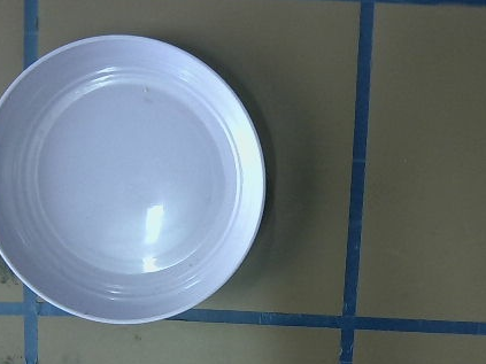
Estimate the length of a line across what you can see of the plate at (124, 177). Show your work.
Real span ≈ 20.1 cm
Edges: (122, 36), (122, 323)
Span in the image = 323 − 36 = 287 px
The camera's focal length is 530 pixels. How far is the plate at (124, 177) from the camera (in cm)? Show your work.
Depth = focal length × real span / span in the image = 530 × 20.1 / 287 = 37.1 cm
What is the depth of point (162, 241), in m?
0.398
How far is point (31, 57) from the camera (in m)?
0.389
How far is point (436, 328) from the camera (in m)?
0.405
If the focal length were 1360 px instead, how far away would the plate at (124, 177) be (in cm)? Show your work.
Depth = focal length × real span / span in the image = 1360 × 20.1 / 287 = 95.2 cm
